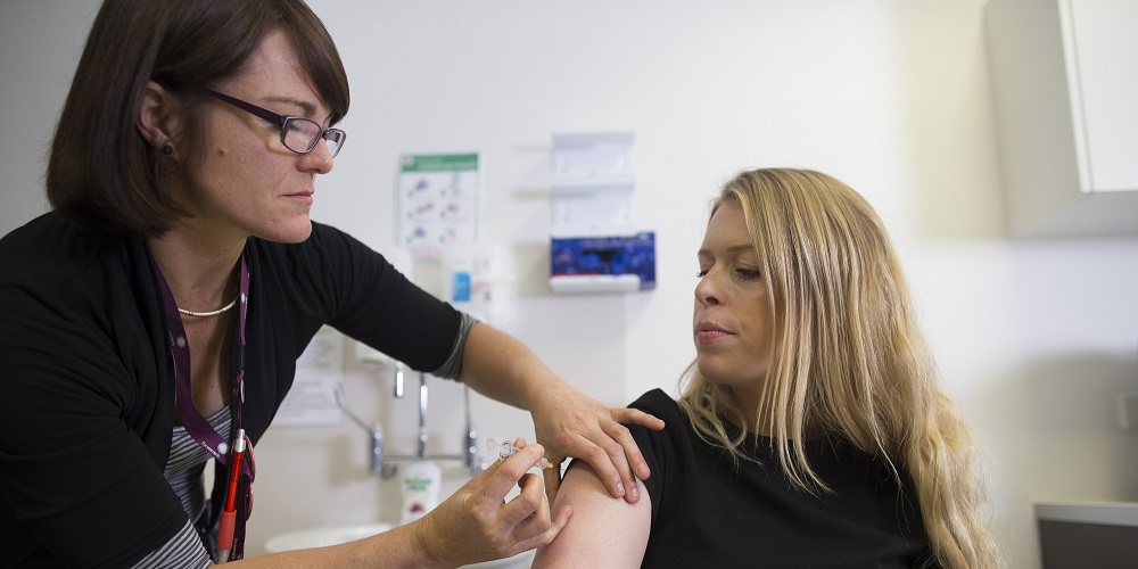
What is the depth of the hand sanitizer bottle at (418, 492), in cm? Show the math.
Edges: (417, 461), (417, 519)
Physical span ≈ 15.5 cm
Span in the image = 519 - 461 = 58 px
Focal length ≈ 750 px
Depth = focal length × physical span / span in the image = 750 × 15.5 / 58 = 200.4 cm
